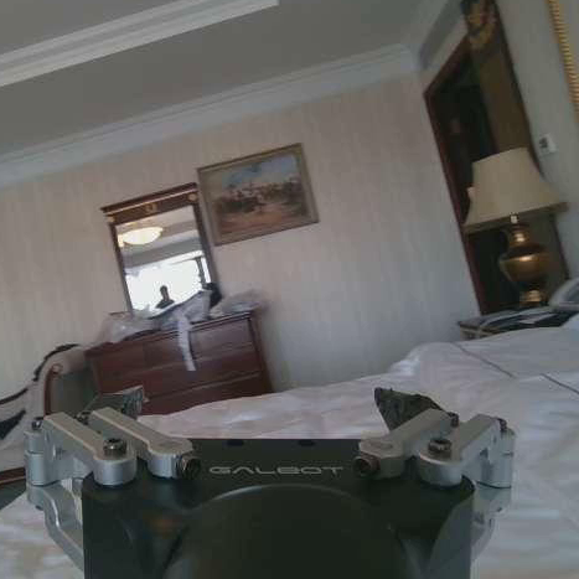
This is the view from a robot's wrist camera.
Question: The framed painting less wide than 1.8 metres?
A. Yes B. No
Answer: A

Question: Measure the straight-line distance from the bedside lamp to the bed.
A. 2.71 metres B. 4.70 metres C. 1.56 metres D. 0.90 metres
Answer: C

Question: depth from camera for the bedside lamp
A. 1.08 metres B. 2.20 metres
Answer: B

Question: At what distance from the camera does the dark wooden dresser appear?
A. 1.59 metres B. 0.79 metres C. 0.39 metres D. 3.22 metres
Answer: D

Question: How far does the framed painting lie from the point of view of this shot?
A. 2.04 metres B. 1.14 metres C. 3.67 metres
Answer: C

